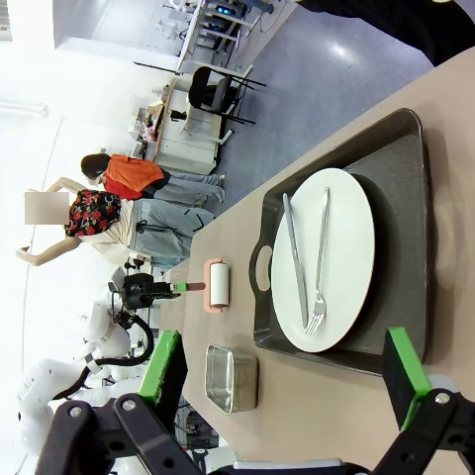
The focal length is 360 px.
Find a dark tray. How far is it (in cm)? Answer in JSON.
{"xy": [385, 157], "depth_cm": 43.7}
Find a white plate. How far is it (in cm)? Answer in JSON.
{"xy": [347, 256], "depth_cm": 45.1}
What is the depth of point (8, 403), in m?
2.836
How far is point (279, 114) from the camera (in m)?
2.980
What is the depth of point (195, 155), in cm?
421.8
